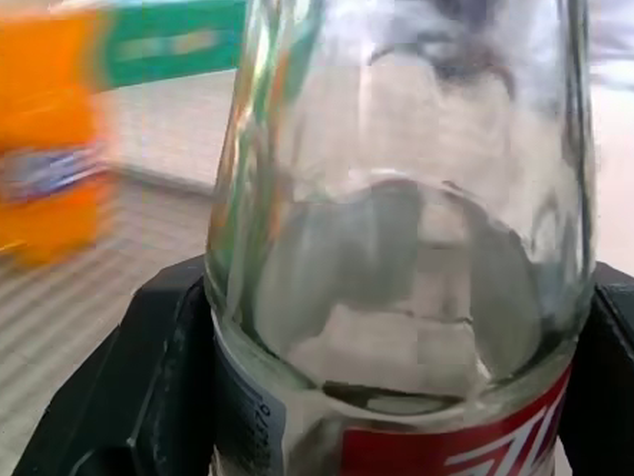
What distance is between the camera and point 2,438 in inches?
8.06

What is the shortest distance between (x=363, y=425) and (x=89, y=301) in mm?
239

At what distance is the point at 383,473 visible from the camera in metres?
0.062

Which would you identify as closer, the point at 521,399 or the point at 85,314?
the point at 521,399

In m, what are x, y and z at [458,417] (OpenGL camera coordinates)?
(0.015, -0.019, -0.060)

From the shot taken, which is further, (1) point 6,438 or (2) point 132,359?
(1) point 6,438

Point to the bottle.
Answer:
(398, 241)

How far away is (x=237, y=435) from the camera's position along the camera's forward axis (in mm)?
70

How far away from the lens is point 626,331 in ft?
0.222

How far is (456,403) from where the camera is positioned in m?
0.061

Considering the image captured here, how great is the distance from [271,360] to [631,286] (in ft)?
0.159

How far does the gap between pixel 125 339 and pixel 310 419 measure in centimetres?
2.5

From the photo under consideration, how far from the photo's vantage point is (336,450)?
0.062 meters

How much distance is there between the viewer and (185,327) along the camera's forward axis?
7.0 centimetres

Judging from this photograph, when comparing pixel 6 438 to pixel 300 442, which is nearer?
pixel 300 442

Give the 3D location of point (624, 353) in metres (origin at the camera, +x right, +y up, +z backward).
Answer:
(0.036, -0.014, -0.066)

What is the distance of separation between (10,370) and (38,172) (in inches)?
3.35

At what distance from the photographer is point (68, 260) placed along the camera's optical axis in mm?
294
